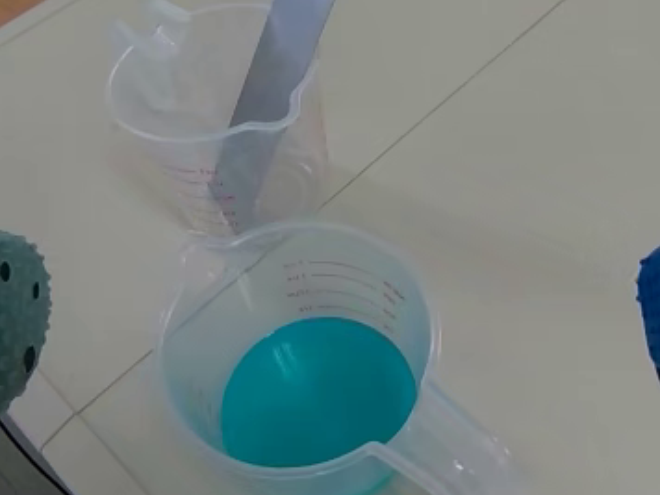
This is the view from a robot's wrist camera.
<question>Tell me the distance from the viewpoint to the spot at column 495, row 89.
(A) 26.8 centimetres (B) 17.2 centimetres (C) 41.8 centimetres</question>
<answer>C</answer>
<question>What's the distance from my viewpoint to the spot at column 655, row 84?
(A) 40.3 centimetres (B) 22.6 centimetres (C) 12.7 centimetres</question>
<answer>A</answer>
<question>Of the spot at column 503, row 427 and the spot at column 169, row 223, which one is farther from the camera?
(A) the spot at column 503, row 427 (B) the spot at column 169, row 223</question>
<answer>B</answer>
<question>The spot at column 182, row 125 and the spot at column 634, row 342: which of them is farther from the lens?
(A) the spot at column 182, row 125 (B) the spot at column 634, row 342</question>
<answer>A</answer>
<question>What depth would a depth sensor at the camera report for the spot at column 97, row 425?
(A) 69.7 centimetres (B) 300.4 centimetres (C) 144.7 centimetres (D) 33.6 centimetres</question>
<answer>D</answer>
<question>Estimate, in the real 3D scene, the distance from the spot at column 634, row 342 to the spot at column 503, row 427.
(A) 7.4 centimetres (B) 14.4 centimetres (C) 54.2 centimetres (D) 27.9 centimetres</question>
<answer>A</answer>
